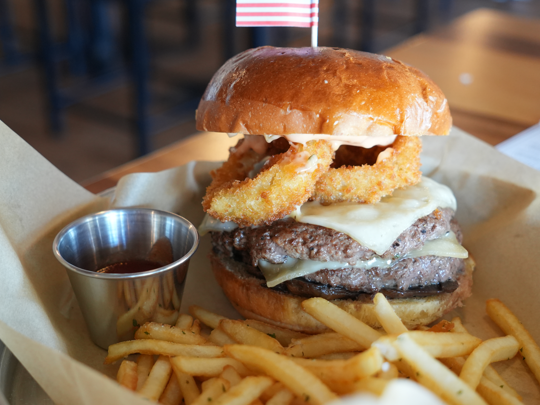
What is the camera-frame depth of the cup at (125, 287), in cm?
39.9
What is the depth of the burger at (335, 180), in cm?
41.4
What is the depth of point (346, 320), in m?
0.359
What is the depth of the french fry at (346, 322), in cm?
36.3
